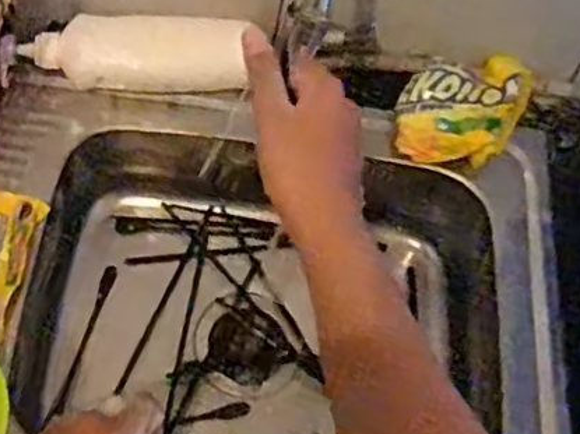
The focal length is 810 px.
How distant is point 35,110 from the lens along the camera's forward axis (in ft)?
2.758

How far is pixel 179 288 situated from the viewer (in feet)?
2.839

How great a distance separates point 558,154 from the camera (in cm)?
83.7

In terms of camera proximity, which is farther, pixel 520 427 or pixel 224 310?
pixel 224 310

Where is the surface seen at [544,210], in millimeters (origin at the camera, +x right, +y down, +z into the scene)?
(228, -9, 808)

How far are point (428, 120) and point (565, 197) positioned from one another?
14.1 cm

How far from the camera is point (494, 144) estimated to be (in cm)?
80.6

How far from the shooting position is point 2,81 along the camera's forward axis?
30.15 inches

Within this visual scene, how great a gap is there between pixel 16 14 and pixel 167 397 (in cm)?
41.9

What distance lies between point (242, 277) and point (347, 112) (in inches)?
14.45

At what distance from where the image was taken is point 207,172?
2.963ft

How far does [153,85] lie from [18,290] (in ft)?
0.799

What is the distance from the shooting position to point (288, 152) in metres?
0.545

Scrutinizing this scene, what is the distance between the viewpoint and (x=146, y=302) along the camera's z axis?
85.4cm

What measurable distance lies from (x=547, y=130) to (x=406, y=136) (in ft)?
0.490

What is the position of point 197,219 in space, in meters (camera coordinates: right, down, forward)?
(-0.107, 0.003, 0.896)

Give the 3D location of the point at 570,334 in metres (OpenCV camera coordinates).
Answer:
(0.226, 0.096, 0.737)

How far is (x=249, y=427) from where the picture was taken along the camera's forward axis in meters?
0.819

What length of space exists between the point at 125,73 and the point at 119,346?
28.2 cm
